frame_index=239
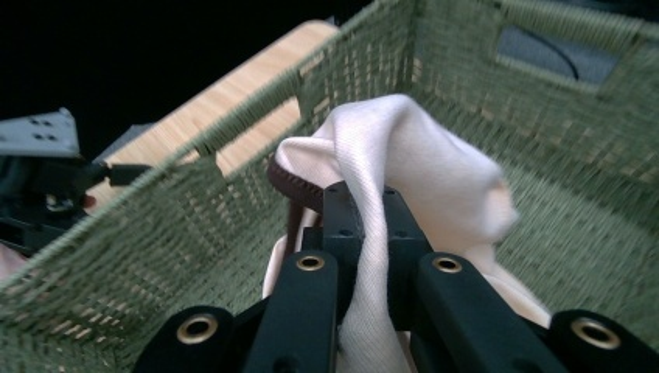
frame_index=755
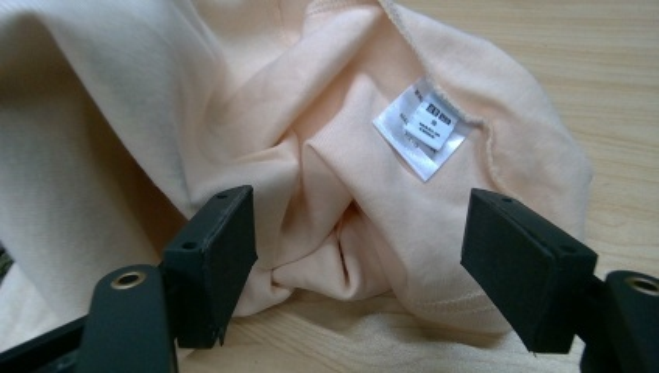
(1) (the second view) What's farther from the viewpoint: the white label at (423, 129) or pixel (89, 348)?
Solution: white label at (423, 129)
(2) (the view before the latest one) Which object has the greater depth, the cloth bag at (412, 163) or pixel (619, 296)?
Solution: pixel (619, 296)
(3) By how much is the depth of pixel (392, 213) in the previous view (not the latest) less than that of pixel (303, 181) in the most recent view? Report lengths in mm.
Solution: 35
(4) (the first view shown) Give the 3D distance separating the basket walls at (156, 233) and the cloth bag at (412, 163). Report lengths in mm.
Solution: 174
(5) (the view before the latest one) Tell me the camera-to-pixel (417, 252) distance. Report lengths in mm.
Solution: 82
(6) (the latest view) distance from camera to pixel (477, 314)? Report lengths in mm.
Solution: 121
